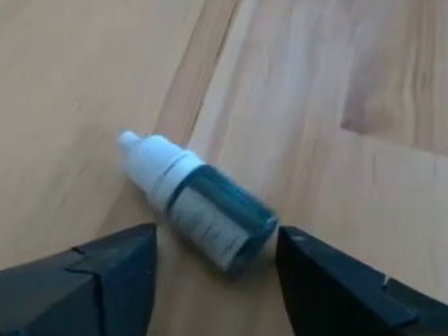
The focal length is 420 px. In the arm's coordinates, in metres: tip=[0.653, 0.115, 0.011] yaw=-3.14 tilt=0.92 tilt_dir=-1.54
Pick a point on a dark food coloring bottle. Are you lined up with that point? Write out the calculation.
Dark food coloring bottle: at (201, 206)
Going straight down, the gripper lands at: (224, 241)
Gap right in the image ≈ -0.006 m
Gap up in the image ≈ 0.003 m
Image right, in the arm's axes = (cos(yaw), sin(yaw)) = (cos(-3.14), sin(-3.14)) = (-1.000, -0.002)
Image up, in the arm's axes = (-sin(yaw), cos(yaw)) = (0.002, -1.000)
Move = gap right · image right + gap up · image up = -0.006 · (-1.000, -0.002) + 0.003 · (0.002, -1.000) = (0.006, -0.003) m
New position = tip + move = (0.653, 0.115) + (0.006, -0.003) = (0.659, 0.112) m
Distance to move = √(0.006² + (-0.003)²) = 0.007 m
Lined up (within 0.02 m)? 0.007 < 0.02, so yes
